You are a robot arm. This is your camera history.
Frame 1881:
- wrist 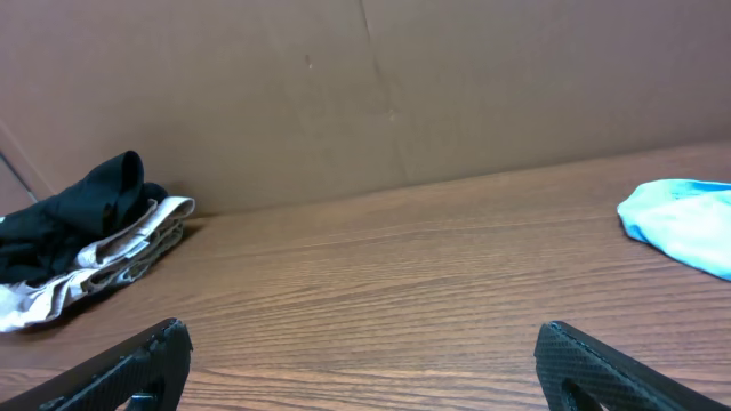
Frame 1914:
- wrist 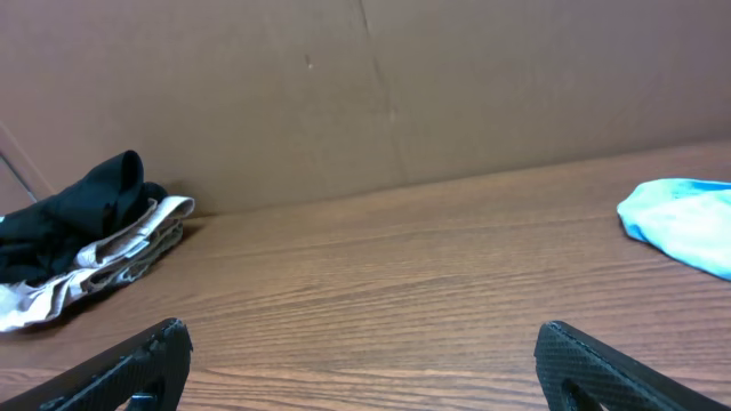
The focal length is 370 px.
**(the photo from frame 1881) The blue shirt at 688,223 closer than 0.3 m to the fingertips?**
no

